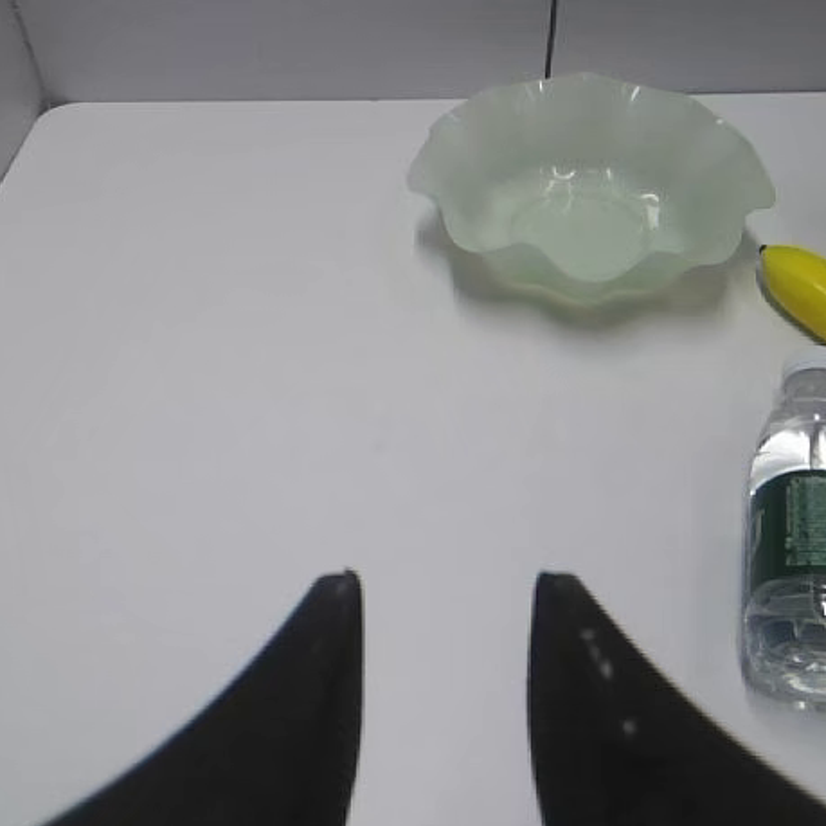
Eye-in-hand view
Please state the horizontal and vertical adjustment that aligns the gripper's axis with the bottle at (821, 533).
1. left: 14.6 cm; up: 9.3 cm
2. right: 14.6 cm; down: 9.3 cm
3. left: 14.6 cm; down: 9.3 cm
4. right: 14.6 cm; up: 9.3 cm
2
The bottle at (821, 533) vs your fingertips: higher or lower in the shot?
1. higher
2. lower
1
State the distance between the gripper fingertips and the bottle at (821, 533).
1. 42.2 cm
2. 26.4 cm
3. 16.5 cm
2
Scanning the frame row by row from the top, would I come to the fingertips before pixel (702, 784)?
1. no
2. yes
2
